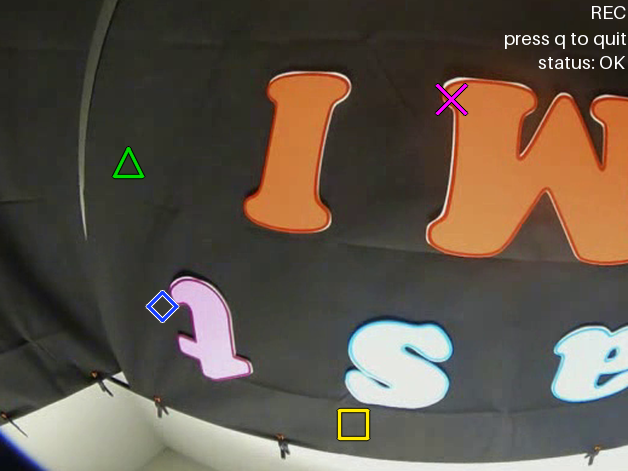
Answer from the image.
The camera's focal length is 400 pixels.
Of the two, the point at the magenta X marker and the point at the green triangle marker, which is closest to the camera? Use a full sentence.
Between the point at the magenta X marker and the point at the green triangle marker, the lens is nearest to the point at the magenta X marker.
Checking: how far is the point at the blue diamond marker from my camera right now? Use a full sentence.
The point at the blue diamond marker lies at roughly 0.837 m from the camera.
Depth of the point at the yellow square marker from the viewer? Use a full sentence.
Along the camera's viewing axis, the point at the yellow square marker is 0.747 m out.
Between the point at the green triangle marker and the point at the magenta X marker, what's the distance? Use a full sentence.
From the point at the green triangle marker to the point at the magenta X marker it is 0.685 m.
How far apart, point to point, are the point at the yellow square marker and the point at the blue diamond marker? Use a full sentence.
Measured in 3D, the distance from the point at the yellow square marker to the point at the blue diamond marker is 0.484 m.
